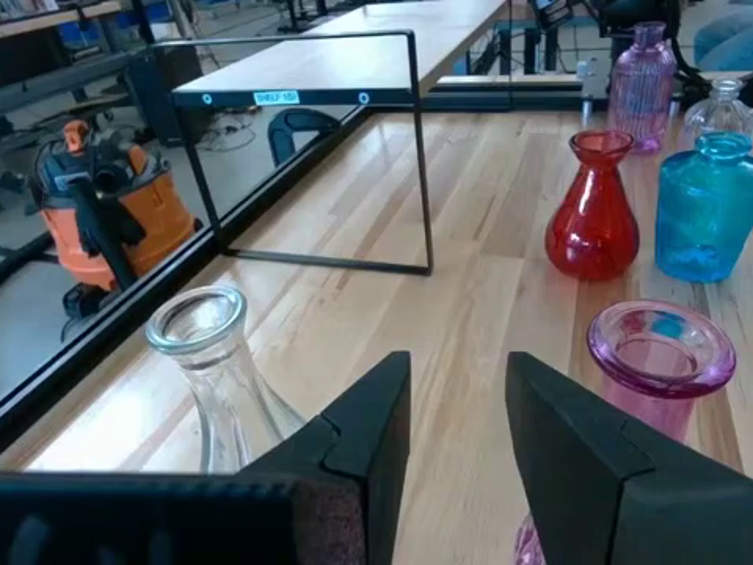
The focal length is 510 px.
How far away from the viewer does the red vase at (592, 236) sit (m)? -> The depth is 0.365 m.
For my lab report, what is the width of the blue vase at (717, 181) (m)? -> About 0.068 m.
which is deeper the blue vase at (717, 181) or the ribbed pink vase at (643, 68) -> The ribbed pink vase is deeper.
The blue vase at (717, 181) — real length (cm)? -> I'd guess 10.5 cm.
